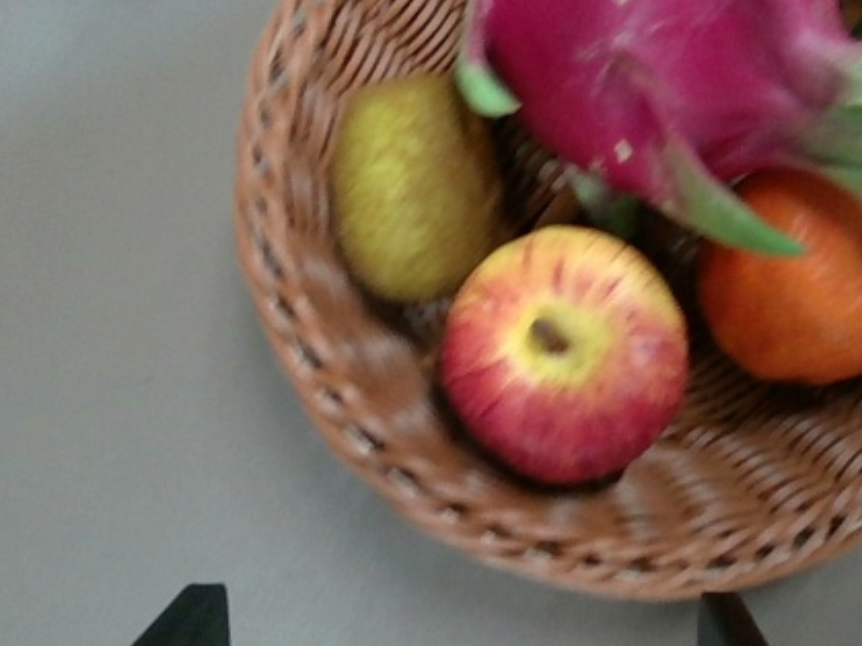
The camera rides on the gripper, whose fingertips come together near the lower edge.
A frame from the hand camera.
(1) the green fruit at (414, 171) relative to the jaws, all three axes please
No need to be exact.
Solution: Left by 2 cm, up by 10 cm, forward by 7 cm.
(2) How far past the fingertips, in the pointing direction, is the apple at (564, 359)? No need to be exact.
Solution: Approx. 6 cm.
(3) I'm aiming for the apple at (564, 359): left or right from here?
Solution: Right.
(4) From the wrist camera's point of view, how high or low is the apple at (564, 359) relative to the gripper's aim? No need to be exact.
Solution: Up by 5 cm.
